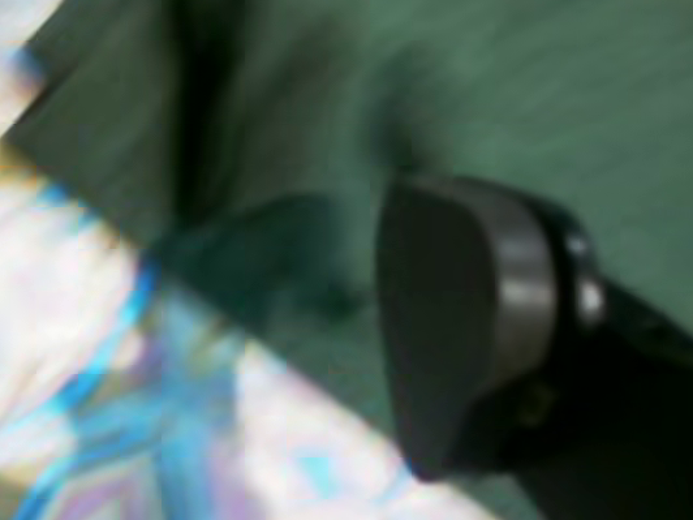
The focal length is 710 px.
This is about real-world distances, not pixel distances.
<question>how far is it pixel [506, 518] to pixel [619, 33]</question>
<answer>157 mm</answer>
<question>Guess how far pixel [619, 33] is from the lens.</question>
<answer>255 mm</answer>
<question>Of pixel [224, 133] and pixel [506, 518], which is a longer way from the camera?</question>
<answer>Pixel [506, 518]</answer>
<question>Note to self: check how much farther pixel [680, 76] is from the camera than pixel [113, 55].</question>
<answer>110 mm</answer>
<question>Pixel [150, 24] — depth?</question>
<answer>164 mm</answer>
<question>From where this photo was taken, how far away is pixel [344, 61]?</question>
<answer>194 mm</answer>
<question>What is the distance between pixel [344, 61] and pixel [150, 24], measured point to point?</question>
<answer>54 mm</answer>
